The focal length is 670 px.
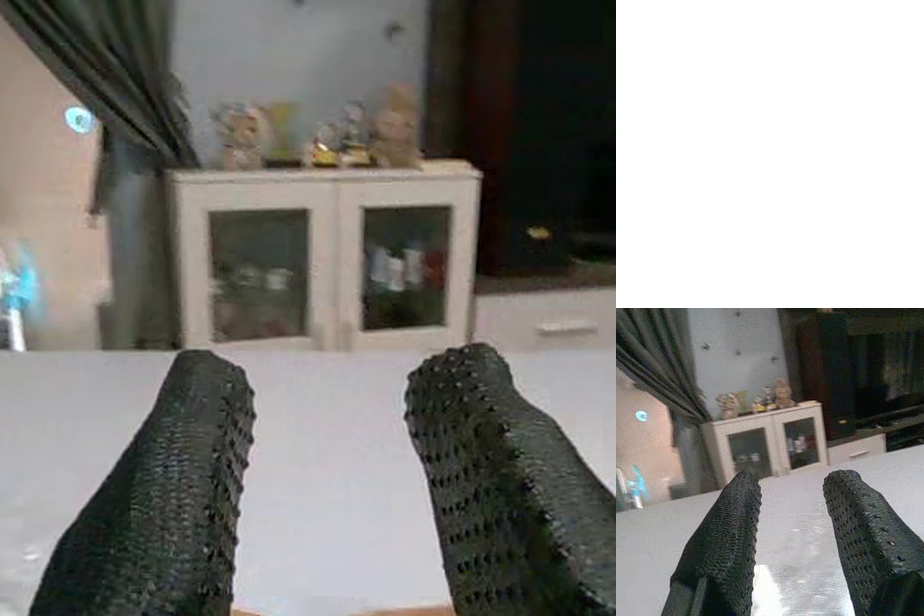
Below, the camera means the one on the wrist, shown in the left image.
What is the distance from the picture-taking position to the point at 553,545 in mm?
61

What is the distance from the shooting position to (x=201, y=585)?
2.29 inches

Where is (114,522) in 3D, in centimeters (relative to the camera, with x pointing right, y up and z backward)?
(-1.8, -2.0, -6.1)

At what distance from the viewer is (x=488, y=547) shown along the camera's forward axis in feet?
0.239

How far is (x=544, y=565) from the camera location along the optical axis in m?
0.061

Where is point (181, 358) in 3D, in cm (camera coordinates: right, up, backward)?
(-2.0, -0.8, -10.2)

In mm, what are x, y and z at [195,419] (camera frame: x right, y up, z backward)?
(-13, -13, -77)

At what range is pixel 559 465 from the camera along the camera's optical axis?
6.9 centimetres

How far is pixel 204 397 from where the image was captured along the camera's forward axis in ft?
0.275

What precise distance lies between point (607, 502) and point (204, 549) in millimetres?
40

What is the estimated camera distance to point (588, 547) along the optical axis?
0.199ft

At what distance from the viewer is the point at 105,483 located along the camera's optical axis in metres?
0.067

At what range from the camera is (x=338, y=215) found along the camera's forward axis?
4.630 ft
